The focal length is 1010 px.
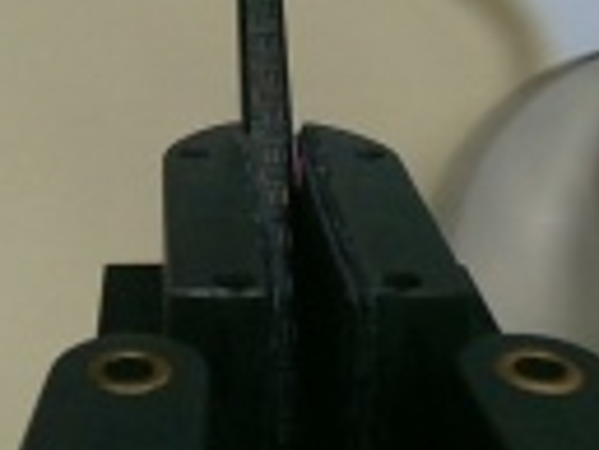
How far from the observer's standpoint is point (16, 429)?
0.188 metres

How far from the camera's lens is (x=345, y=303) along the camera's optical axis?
77 mm

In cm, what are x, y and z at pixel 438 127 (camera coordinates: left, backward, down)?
(-3.3, -25.1, -2.4)

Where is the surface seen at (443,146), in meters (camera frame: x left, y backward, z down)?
(-0.034, -0.248, -0.019)

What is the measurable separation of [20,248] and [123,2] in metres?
0.076

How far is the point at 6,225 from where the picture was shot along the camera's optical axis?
8.26 inches

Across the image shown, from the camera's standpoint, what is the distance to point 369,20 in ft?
0.870

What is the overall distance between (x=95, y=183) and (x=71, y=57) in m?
0.037

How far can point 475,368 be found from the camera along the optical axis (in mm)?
71

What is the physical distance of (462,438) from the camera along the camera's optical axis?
71 mm

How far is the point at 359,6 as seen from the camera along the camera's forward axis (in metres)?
0.267

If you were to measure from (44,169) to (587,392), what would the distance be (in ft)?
0.555

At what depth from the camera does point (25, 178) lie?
21.7 cm

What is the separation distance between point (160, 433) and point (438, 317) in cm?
2.3

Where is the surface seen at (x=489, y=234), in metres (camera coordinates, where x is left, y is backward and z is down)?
(-0.038, -0.212, 0.001)

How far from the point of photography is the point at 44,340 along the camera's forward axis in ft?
0.652

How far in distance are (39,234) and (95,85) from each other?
0.141ft
